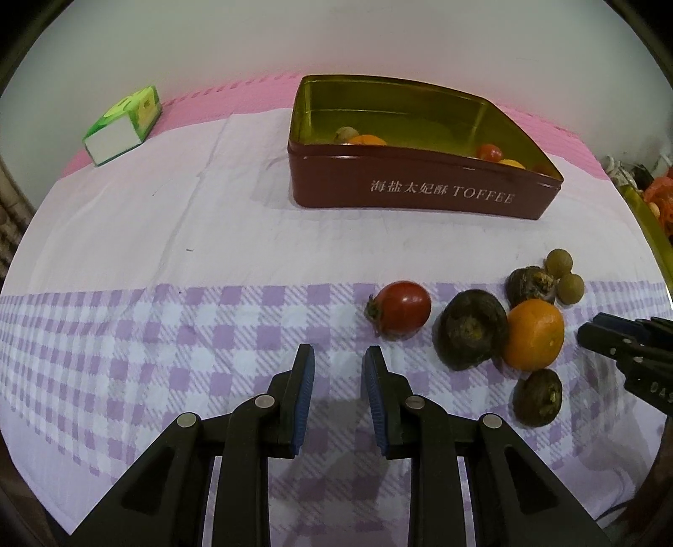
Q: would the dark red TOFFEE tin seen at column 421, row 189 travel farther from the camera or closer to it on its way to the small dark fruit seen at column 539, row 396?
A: closer
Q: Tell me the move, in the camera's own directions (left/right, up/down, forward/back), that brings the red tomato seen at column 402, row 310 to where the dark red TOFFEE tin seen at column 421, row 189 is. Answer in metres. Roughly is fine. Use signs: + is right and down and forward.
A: (+0.03, -0.08, +0.05)
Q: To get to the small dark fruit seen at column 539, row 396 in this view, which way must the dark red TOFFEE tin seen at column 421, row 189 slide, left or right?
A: right
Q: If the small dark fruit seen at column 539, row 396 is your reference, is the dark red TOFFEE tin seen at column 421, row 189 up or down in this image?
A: up
